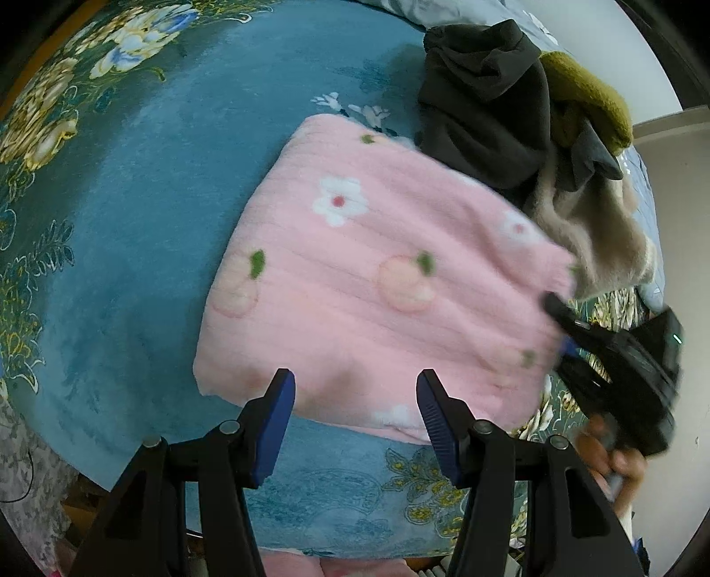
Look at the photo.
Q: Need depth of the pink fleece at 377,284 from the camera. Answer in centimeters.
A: Approximately 17.1 centimeters.
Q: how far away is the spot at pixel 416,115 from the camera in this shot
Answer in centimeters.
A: 25.9 centimeters or so.
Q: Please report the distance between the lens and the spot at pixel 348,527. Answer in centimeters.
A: I'd estimate 23.0 centimeters.
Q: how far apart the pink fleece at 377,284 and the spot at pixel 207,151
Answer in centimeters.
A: It comes to 20.0 centimeters.
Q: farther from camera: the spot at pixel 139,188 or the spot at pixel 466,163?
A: The spot at pixel 466,163 is the farther one.
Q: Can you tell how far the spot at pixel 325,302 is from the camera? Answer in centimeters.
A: It's roughly 16.5 centimeters from the lens.
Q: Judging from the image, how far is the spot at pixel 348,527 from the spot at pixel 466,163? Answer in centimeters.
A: Estimated: 41.3 centimeters.
